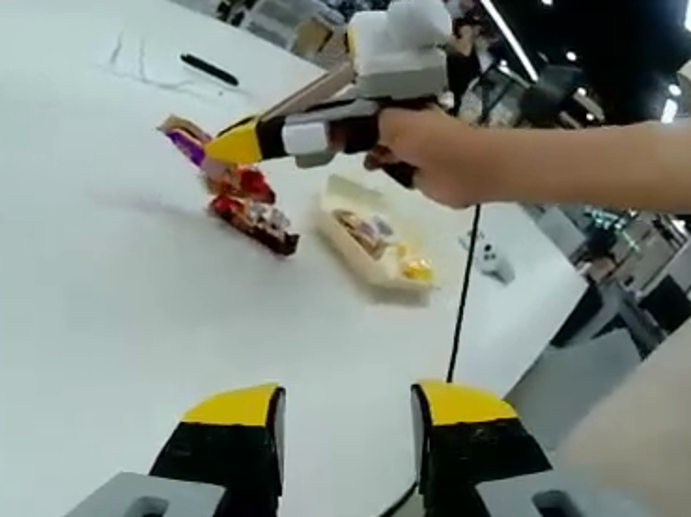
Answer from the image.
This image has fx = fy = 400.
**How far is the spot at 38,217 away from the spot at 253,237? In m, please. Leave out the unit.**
0.209

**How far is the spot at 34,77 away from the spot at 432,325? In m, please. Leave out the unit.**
0.559

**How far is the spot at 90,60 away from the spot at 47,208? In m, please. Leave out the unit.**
0.299

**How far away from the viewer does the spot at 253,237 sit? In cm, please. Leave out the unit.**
38.7

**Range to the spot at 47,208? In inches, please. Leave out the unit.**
9.3

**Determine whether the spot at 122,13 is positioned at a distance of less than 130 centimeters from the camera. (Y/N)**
Y

